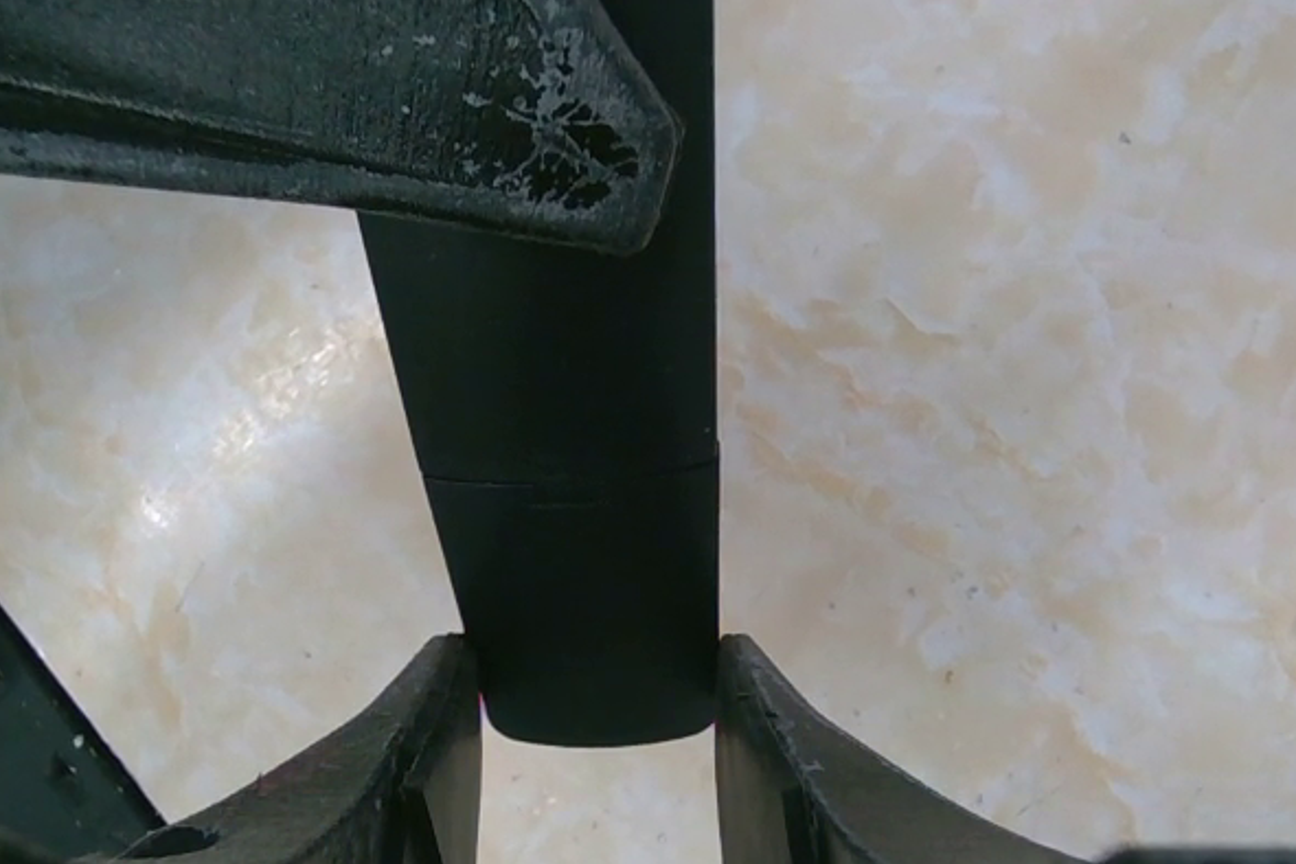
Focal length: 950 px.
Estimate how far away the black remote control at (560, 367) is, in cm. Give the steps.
True size ≈ 3.9 cm
Opposite edges: (394, 369), (715, 366)
Apparent size = √((715 - 394)² + (369 - 366)²) = 321 px
Distance from the camera = focal length · true size / apparent size = 950 · 3.9 / 321 = 11.5 cm
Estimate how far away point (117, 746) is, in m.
0.332
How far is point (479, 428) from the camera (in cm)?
11.7
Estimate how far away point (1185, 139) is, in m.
0.304
